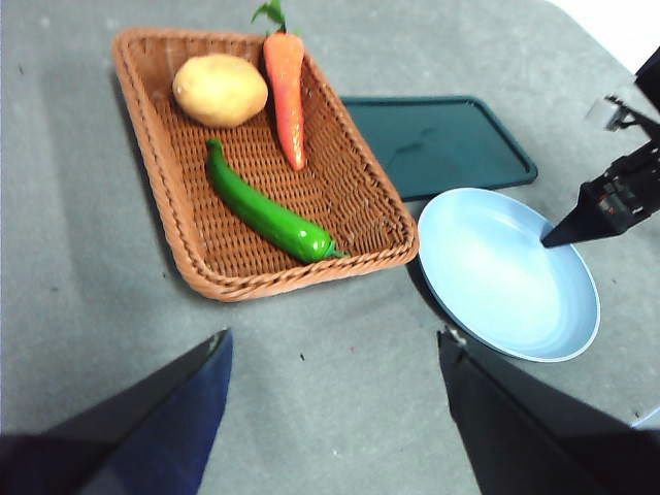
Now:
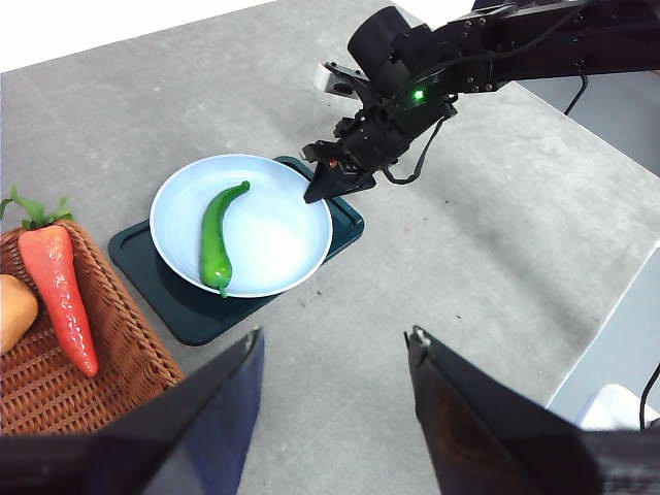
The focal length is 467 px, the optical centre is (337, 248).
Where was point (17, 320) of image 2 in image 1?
[256, 97]
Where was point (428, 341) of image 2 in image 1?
on the gripper
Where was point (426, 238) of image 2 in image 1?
hidden
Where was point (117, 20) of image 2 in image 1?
out of view
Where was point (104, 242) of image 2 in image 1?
hidden
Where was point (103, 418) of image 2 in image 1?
[302, 204]
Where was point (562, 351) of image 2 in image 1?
out of view
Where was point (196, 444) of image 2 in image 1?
on the gripper
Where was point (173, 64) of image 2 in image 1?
out of view
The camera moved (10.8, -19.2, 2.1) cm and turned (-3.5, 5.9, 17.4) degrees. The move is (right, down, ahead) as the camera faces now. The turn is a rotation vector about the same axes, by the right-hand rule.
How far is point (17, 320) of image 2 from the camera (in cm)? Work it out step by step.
Same point in image 1: (256, 97)
Lens distortion: small
With the camera's turn undone = (256, 97) rotated by (3.5, -5.9, -17.4) degrees = (155, 101)
Shift in y = 101 - 320 = -219 px
Pixels from centre = 101 - 248 = -147 px
Depth = (focal length * move down - pixels from centre * move ahead) / shift = (467 * (-19.2) - (-147) * 2.1) / (-219) = (-8966.4 - (-308.7)) / (-219) = -8657.7 / (-219) = 39.5 cm
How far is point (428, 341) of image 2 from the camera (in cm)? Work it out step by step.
Same point in image 1: it moves with the camera, so can't triangulate
Depth by eye: about 11.8 cm
